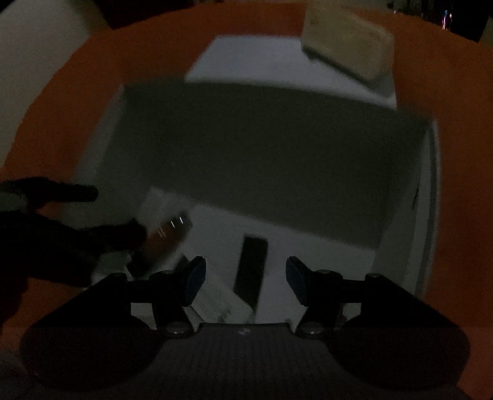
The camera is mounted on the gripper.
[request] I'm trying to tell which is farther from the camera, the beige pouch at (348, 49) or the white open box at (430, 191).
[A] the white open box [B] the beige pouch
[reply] B
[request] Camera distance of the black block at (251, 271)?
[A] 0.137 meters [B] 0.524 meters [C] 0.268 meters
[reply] C
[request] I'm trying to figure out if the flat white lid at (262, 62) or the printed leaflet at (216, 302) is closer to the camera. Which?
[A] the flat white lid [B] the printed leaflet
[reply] B
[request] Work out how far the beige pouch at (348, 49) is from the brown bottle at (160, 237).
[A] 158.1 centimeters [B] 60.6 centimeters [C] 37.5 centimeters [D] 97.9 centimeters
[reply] C
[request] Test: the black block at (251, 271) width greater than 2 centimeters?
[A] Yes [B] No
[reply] A
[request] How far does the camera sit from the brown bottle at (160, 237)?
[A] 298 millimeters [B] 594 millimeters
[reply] A
